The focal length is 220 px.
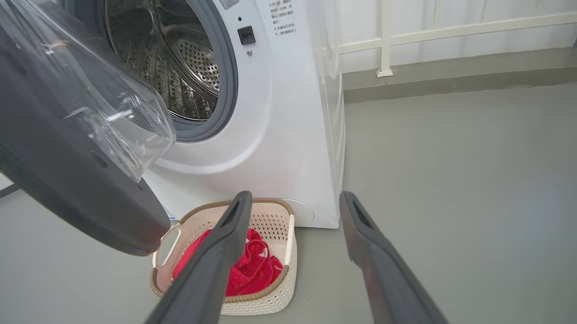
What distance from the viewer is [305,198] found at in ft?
1.578

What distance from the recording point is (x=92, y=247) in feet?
2.256

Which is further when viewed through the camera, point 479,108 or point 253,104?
point 479,108

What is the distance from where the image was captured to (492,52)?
900 millimetres

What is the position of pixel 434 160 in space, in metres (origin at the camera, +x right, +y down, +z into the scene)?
(0.412, 0.001, 0.614)

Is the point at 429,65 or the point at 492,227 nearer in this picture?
the point at 492,227

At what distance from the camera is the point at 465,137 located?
2.138 feet

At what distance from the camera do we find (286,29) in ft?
0.909

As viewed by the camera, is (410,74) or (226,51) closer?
(226,51)

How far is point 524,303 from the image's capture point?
324 mm

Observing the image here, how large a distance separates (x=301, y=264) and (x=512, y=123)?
75.1 centimetres

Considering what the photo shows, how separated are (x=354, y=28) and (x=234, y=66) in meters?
0.825

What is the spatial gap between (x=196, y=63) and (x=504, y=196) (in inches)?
32.06

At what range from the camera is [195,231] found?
20.67 inches

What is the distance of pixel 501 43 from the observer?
0.870m

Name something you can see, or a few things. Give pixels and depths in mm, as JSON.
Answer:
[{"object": "basket", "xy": [271, 287], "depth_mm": 342}, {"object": "clothes", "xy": [252, 269], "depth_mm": 428}, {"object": "low kerb", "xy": [452, 74], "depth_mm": 854}, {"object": "steel drum", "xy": [180, 67], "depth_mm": 587}]

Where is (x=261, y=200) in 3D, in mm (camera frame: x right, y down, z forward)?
(-61, 94, 517)

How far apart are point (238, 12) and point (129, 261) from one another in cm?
69.5
